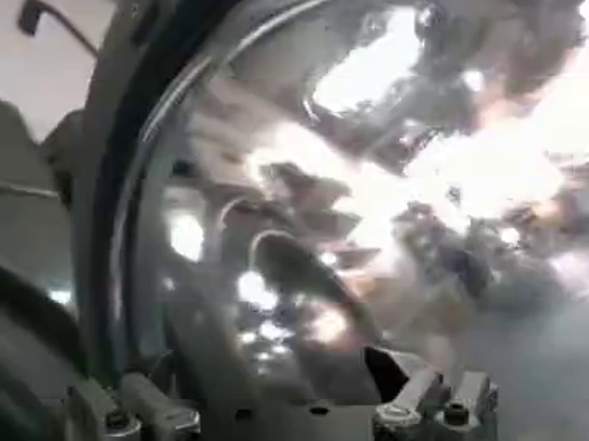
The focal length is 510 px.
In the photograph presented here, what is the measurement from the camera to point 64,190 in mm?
643

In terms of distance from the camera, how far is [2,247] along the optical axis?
44.6 centimetres

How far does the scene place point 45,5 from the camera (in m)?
2.639

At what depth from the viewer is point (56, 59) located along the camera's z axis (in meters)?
2.428

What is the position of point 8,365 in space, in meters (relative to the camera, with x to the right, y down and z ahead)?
(-0.225, 0.114, 0.380)

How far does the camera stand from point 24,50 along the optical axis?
224.3 cm

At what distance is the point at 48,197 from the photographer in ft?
1.783

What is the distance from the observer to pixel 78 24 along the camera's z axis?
9.236 ft

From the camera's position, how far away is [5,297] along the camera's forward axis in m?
0.400

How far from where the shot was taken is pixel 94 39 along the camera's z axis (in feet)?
9.426
